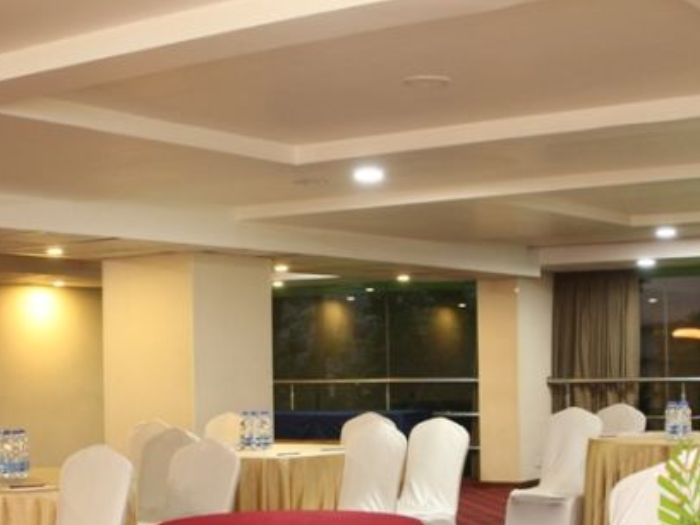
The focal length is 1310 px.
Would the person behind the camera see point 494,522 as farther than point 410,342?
No

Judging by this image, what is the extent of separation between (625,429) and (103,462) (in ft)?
17.4

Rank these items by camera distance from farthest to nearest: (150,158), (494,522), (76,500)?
(494,522), (150,158), (76,500)

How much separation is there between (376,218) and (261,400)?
6.58 feet

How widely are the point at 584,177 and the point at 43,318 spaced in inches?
309

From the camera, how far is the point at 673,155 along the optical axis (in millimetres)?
8179

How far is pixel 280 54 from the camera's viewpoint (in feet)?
18.0

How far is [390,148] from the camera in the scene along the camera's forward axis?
289 inches

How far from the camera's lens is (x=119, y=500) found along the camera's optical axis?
5.59 meters

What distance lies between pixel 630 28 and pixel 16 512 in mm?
3479

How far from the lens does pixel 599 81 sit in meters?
6.08

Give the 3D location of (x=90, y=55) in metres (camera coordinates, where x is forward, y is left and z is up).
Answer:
(4.89, 0.96, 0.76)

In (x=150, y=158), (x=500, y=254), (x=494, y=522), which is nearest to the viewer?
(x=150, y=158)

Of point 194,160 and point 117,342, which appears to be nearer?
point 194,160

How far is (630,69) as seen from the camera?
585 centimetres

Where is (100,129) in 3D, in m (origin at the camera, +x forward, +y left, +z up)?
(6.48, 1.22, 0.65)

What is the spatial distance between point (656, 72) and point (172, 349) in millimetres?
5893

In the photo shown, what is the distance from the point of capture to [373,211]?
32.7 feet

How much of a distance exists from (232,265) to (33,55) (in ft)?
20.0

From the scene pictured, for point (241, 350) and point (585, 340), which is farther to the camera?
point (585, 340)

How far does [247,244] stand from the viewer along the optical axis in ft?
34.4

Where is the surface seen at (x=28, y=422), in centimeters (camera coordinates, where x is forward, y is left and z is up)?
(1433, 351, -175)

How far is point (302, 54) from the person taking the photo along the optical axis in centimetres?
550
